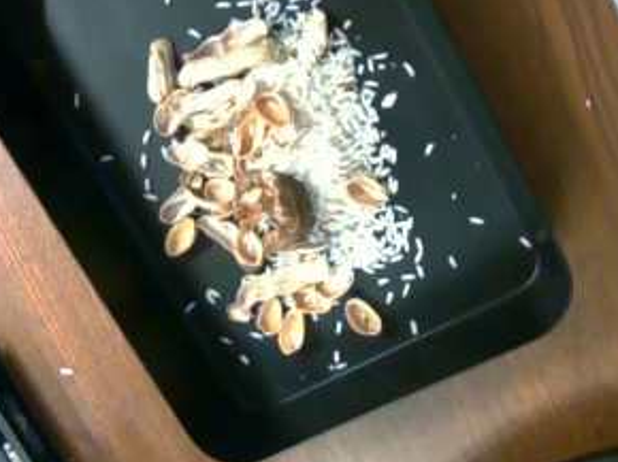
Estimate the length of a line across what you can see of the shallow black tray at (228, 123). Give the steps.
Physical size ≈ 19.0 cm
Endpoints: (55, 217), (432, 15)
Apparent size = √((432 - 55)² + (217 - 15)²) = 428 px
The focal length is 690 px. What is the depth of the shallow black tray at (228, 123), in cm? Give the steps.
Distance = focal length · physical size / apparent size = 690 · 19.0 / 428 = 30.6 cm
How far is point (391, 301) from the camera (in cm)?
32.9
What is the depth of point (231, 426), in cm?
34.2
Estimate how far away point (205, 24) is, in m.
0.31
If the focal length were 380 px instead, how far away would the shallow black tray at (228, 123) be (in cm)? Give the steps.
Distance = focal length · physical size / apparent size = 380 · 19.0 / 428 = 16.9 cm
